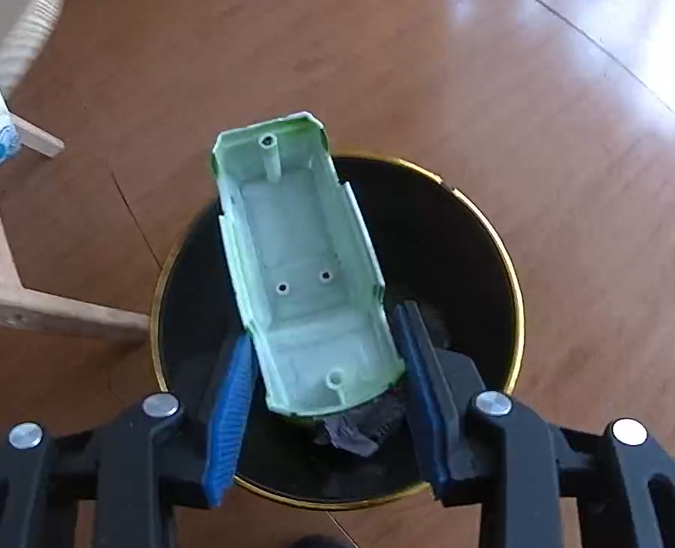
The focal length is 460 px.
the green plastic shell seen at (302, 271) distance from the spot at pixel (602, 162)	24.8 inches.
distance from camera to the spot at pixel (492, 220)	22.3 inches.
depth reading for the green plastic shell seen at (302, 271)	4.4 inches.
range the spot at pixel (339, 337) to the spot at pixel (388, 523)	17.9 inches.
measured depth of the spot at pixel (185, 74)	26.8 inches.
